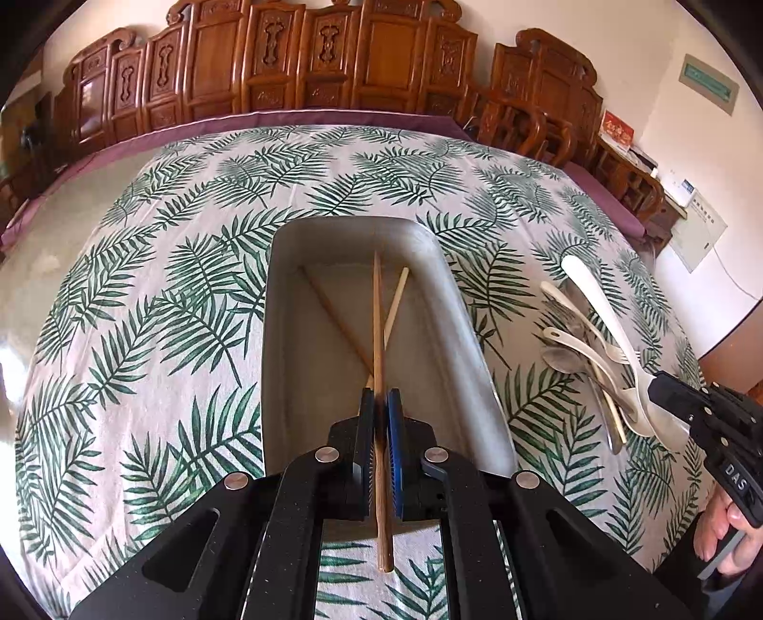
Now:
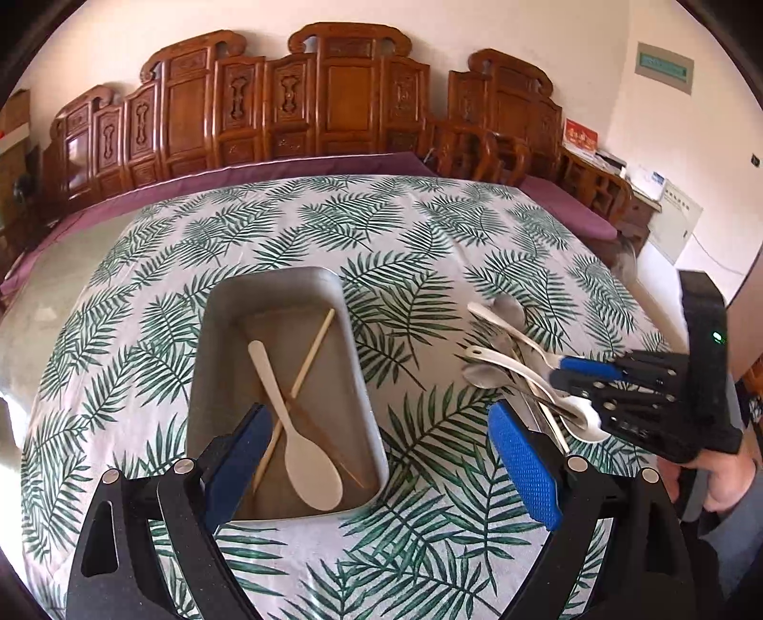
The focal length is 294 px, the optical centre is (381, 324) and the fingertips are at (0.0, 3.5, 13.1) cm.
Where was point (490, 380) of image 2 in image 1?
[566, 364]
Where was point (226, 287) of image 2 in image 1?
[292, 229]
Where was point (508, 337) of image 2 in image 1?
[580, 323]
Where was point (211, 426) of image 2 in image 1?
[282, 403]
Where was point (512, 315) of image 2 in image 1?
[580, 301]
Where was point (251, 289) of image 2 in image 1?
[320, 235]
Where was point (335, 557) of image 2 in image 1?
[426, 555]
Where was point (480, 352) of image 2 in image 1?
[558, 335]
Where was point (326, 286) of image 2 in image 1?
[412, 241]
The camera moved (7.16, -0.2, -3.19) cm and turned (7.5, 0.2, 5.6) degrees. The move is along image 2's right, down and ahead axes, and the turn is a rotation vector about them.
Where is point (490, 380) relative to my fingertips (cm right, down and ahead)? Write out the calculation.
In image 1: (566, 364)
Lens distortion: too large to triangulate
Estimated depth ≈ 25.6 cm
Right of the camera ≈ 10.1 cm
Down from the camera ≈ 5.2 cm
Offset = (right, down, depth) − fingertips = (10.1, 5.2, 25.6) − (0.0, 3.5, 13.1) = (10.1, 1.7, 12.5) cm
Between the fingers? no
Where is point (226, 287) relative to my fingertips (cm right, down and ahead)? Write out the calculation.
In image 1: (292, 229)
Lens distortion: too large to triangulate
Estimated depth ≈ 24.3 cm
Right of the camera ≈ -14.2 cm
Down from the camera ≈ -3.4 cm
Offset = (right, down, depth) − fingertips = (-14.2, -3.4, 24.3) − (0.0, 3.5, 13.1) = (-14.2, -6.9, 11.2) cm
Between the fingers? no
